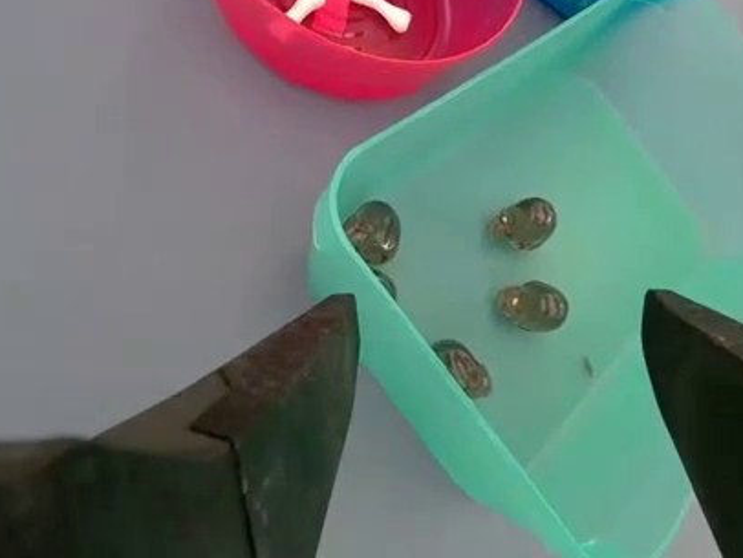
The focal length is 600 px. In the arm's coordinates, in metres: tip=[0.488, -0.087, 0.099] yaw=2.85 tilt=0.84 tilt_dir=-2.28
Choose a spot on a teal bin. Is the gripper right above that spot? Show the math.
Teal bin: pixel (592, 302)
Spot straight below the gripper: (427, 360)
Offset right in the image ≈ 0.099 m
Offset up in the image ≈ 0.041 m
Image right, in the arm's axes = (cos(yaw), sin(yaw)) = (cos(2.85), sin(2.85)) = (-0.958, 0.287)
Image up, in the arm's axes = (-sin(yaw), cos(yaw)) = (-0.287, -0.958)
Move = offset right * image right + offset up * image up = 0.099 * (-0.958, 0.287) + 0.041 * (-0.287, -0.958) = (-0.107, -0.011) m
New position = tip + move = (0.488, -0.087) + (-0.107, -0.011) = (0.381, -0.098) m
Length of the move = sqrt((-0.107)^2 + (-0.011)^2) = 0.108 m
Lined up (within 0.02 m)? 0.108 >= 0.02, so no
